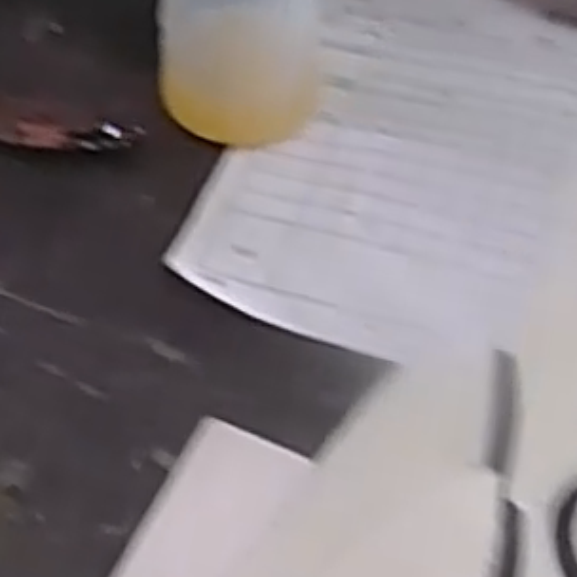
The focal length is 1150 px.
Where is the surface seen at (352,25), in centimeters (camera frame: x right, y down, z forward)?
(2.9, -11.7, 50.7)

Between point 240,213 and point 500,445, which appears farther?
point 240,213

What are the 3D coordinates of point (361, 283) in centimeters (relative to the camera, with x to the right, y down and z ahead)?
(2.6, -0.2, 41.8)

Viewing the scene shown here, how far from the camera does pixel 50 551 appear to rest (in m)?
0.356

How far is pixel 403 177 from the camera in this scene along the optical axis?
1.488ft

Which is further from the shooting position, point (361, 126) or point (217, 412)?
point (361, 126)

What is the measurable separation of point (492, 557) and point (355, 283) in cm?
11.4

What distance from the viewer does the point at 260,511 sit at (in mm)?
360

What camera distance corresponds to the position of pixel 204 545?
1.163 feet

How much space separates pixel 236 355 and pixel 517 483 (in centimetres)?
10.1

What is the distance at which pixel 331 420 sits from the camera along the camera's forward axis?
0.379m

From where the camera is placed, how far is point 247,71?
17.56 inches

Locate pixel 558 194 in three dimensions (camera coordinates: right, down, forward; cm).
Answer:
(10.3, -3.6, 44.3)

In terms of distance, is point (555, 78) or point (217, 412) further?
point (555, 78)

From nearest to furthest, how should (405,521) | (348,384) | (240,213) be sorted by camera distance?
(405,521) < (348,384) < (240,213)

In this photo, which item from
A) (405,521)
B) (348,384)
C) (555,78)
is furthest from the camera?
(555,78)

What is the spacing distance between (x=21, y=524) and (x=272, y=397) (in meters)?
0.089

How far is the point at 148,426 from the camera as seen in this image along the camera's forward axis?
1.251 ft

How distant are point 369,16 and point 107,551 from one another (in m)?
0.269

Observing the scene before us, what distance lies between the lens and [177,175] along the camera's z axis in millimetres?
454

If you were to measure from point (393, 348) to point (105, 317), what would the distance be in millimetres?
103

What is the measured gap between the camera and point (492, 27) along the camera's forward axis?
1.653 ft

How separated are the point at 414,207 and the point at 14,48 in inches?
7.94
